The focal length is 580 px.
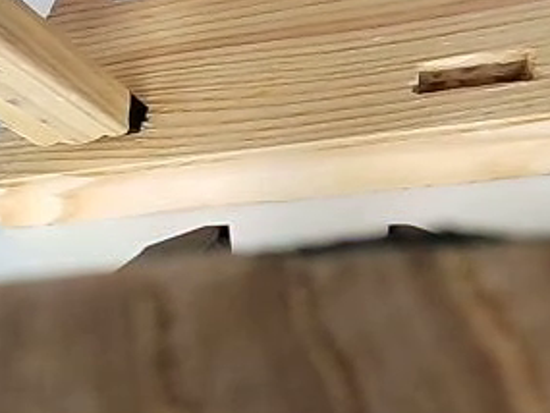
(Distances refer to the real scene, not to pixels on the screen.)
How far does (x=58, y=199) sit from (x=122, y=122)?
39 mm

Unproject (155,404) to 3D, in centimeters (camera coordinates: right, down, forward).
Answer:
(-1.4, 2.3, 6.7)

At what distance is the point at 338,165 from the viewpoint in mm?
189

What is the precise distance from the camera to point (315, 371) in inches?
2.79

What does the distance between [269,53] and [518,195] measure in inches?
3.98

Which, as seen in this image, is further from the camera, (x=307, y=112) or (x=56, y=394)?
(x=307, y=112)

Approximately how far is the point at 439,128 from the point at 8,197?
15.6 cm

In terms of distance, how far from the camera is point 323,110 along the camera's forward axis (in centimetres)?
19.2

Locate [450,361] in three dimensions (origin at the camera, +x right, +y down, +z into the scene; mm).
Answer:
(21, 19, 70)

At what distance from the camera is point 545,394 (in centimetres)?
6.5

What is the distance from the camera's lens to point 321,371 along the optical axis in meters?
0.07

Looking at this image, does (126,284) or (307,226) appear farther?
(307,226)

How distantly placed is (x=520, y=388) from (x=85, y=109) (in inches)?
6.39

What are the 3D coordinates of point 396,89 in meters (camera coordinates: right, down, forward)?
(0.040, -0.038, 0.189)

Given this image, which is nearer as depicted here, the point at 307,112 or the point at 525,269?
the point at 525,269

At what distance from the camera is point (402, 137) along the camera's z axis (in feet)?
0.59

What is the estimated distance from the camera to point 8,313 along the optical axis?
7.3 centimetres

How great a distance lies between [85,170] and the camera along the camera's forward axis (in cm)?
20.5

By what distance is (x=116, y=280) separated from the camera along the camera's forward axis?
0.257 ft

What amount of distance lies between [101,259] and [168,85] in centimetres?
6.9

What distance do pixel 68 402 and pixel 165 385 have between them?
1.1cm
